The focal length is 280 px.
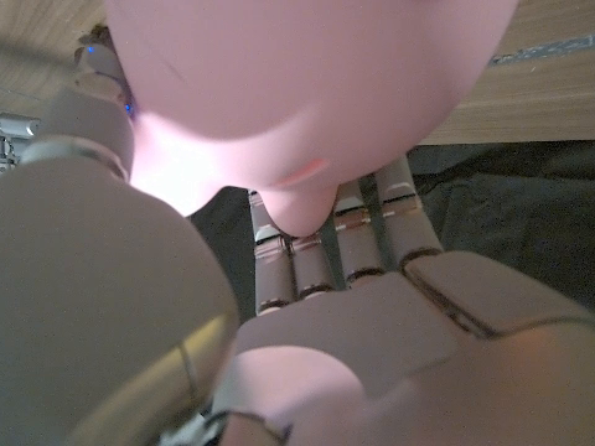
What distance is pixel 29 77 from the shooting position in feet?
1.252

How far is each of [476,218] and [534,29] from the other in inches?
12.79

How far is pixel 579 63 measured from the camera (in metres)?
0.238

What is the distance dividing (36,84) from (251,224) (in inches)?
20.03

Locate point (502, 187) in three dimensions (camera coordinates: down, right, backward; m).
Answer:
(-0.050, 0.319, -0.461)

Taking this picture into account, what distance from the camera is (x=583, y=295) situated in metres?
0.405

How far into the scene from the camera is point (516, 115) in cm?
34.9

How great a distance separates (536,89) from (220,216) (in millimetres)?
755

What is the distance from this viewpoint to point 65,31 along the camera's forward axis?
0.825ft

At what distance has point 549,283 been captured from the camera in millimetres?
425

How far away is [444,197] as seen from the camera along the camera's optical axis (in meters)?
0.505

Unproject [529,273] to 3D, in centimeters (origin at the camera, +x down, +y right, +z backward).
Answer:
(6.9, 34.3, -43.8)

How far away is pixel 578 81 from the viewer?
0.866 feet

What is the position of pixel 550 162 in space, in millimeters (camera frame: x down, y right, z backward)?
(-79, 363, -431)

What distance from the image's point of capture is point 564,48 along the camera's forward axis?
221 mm

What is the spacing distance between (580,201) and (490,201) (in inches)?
3.89
